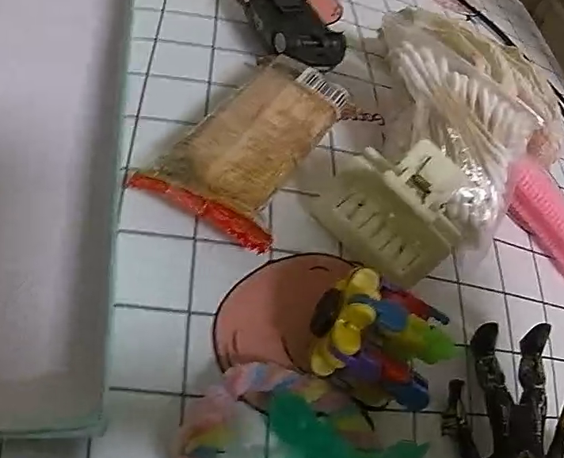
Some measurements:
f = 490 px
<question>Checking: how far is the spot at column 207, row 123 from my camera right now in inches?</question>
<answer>9.1 inches</answer>
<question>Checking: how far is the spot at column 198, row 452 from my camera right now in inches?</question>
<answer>6.2 inches</answer>
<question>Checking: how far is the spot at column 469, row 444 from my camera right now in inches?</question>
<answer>7.5 inches</answer>
